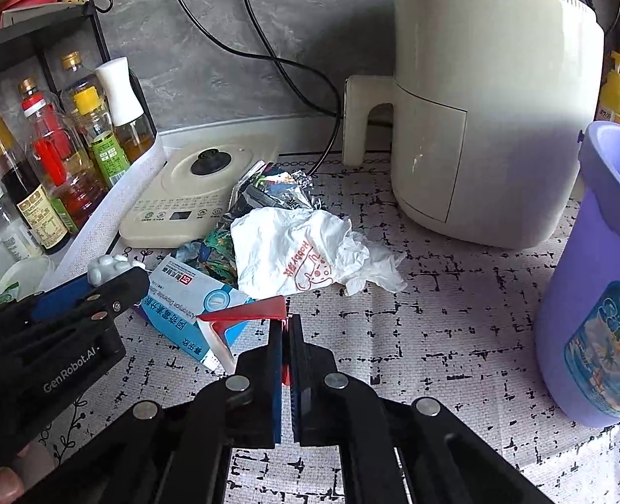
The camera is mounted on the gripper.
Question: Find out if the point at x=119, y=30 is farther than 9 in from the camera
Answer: Yes.

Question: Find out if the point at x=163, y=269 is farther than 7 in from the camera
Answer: Yes.

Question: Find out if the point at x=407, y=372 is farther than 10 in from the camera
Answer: No.

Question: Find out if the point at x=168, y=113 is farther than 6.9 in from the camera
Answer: Yes.

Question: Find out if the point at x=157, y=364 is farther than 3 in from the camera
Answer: Yes.

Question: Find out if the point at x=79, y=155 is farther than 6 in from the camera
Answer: Yes.

